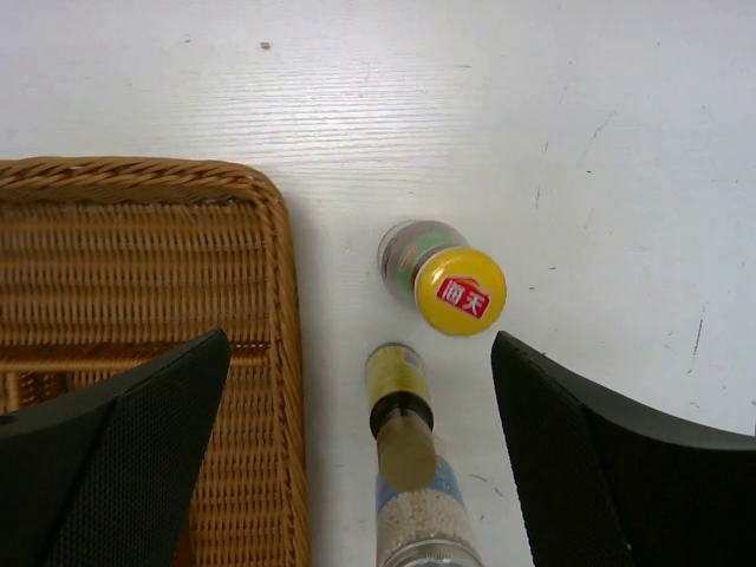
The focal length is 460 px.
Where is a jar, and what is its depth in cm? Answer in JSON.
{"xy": [453, 282], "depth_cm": 16.9}
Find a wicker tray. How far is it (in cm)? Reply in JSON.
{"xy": [130, 254], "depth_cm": 34.3}
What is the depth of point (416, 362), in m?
0.336
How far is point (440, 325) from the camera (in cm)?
17.3
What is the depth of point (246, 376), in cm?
36.0
